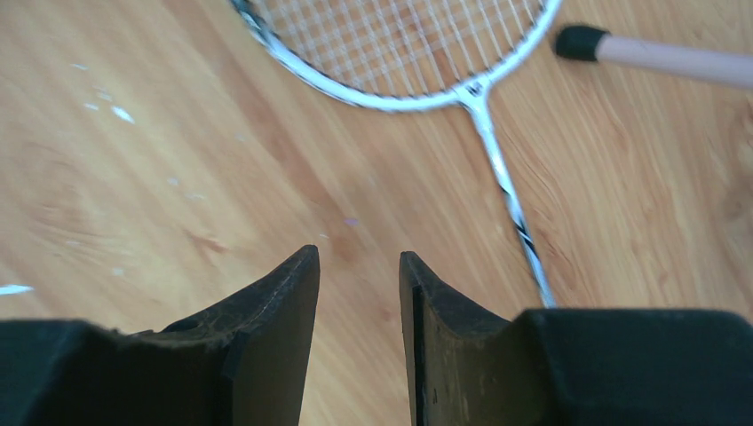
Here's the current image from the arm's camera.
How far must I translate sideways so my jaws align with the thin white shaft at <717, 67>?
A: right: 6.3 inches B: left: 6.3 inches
A

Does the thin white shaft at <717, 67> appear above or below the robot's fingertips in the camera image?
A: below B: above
B

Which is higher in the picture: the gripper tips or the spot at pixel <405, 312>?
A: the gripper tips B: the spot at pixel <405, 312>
A

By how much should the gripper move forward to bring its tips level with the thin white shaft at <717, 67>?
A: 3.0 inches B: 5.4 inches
A

